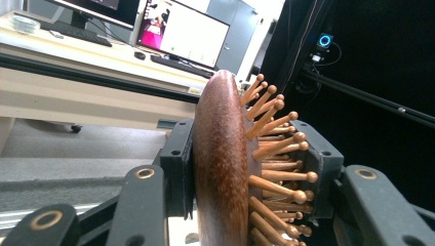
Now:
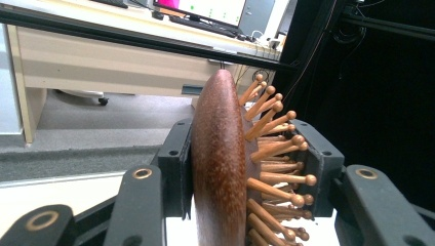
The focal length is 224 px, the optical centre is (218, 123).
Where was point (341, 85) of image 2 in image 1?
hidden
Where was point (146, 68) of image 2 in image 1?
[124, 102]
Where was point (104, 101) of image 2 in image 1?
[76, 129]
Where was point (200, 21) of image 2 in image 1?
[179, 60]
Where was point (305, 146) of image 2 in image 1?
on the gripper
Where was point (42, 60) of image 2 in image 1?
[19, 91]
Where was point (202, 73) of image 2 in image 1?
[178, 109]
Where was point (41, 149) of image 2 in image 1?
[3, 179]
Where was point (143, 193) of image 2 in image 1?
on the gripper
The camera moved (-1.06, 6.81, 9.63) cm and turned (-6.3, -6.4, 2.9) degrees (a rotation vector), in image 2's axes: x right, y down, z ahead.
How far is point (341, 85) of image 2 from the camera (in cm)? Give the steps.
Match in image 1: hidden, so can't triangulate
Depth ≈ 130.1 cm
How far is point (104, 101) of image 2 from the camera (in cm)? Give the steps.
Match in image 1: (76, 129)
Lens distortion: small
Without the rotation = (76, 129) rotated by (6.3, 6.4, -2.9) degrees = (109, 111)
Disparity in y = 111 - 101 = 10 px
Pixels from centre = 111 - 123 = -12 px
Depth = (focal length × move down - pixels from centre × move ahead) / disparity = (224 × 6.81 - (-12) × 9.63) / 10 = (1525.44 - (-115.56)) / 10 = 1641 / 10 = 164.1 cm
